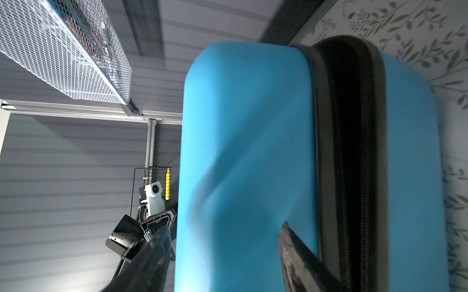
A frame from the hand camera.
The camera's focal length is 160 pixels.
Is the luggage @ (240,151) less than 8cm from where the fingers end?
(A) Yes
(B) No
(A)
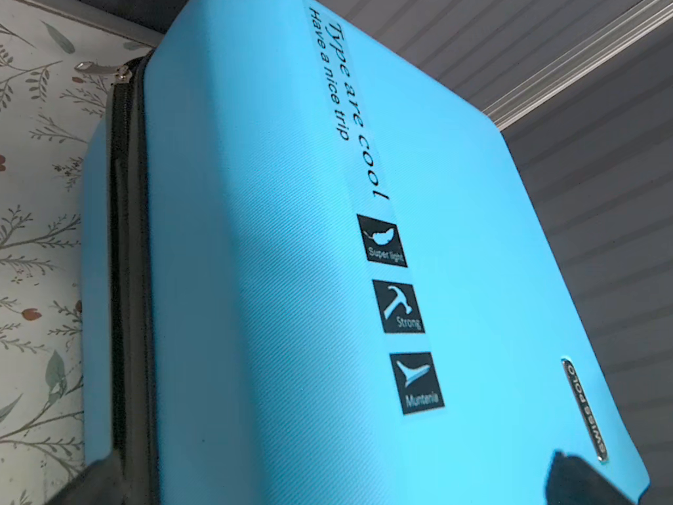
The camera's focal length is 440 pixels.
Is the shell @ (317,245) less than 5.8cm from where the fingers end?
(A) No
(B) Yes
(A)
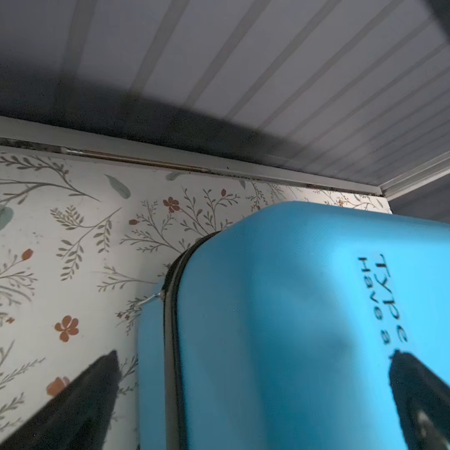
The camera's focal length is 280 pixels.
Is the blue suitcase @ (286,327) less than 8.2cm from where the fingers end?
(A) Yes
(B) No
(A)
